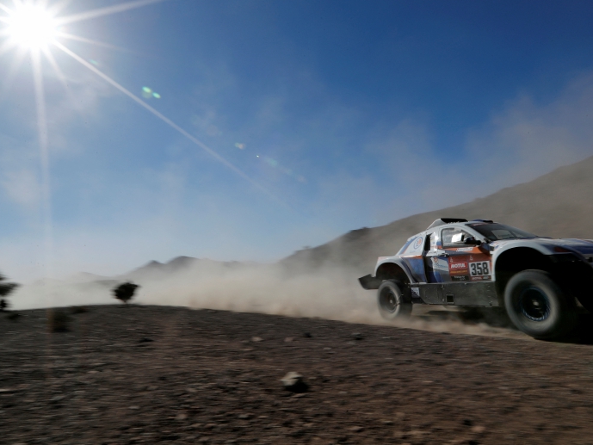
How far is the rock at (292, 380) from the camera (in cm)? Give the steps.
Endpoints: (280, 383), (306, 383)
Real size: about 21.6 cm
Size in pixels = 306 - 280 = 26 px
Focal length: about 410 px
Distance from the camera = focal length * real size / size in pixels = 410 * 21.6 / 26 = 340.6 cm
